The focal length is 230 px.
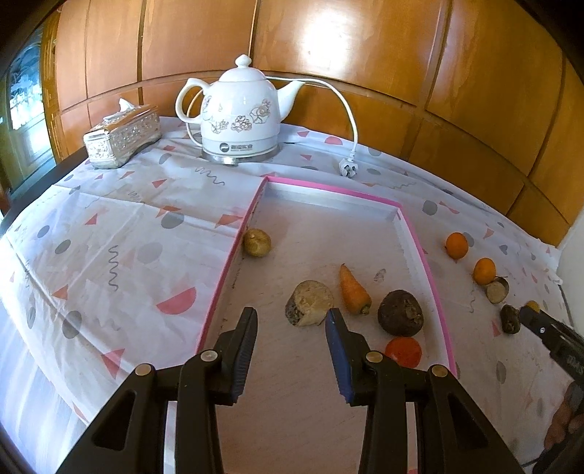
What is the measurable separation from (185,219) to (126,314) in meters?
0.129

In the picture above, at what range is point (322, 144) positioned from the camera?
413 mm

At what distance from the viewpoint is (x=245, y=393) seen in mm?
126

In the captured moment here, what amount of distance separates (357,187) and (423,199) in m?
0.131

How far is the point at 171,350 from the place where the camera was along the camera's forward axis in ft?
0.453

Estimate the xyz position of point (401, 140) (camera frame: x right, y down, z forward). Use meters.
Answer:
(0.242, -0.246, 0.398)

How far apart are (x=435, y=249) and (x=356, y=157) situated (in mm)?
254

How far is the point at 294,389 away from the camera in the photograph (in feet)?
0.434

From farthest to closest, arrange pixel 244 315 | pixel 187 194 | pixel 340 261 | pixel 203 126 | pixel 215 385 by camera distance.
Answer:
1. pixel 203 126
2. pixel 187 194
3. pixel 340 261
4. pixel 244 315
5. pixel 215 385

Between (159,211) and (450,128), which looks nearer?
(159,211)

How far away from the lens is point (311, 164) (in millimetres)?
370

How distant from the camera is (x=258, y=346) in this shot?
151 millimetres

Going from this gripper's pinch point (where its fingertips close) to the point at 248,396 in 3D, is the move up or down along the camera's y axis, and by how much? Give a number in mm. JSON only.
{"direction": "down", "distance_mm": 60}

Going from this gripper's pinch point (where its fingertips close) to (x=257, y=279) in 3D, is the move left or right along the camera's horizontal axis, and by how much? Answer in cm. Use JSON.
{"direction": "left", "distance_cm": 2.8}

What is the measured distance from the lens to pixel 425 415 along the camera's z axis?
0.165 feet

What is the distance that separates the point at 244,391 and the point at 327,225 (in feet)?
0.631

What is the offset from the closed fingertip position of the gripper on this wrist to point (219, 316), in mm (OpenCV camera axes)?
(-51, 11, 23)

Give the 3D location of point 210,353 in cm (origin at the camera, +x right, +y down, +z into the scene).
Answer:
(-3.0, 3.8, 7.5)

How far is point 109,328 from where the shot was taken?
135 mm

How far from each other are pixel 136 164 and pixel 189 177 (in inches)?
6.54

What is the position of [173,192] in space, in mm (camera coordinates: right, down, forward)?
(-161, -86, 273)

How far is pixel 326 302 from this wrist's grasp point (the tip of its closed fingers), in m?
0.038

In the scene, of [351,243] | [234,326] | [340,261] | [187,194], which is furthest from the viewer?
[187,194]

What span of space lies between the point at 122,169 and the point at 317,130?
0.416 meters

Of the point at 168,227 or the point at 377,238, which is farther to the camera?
the point at 377,238

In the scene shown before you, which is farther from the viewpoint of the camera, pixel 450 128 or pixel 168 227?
pixel 450 128

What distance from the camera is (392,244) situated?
0.249 meters
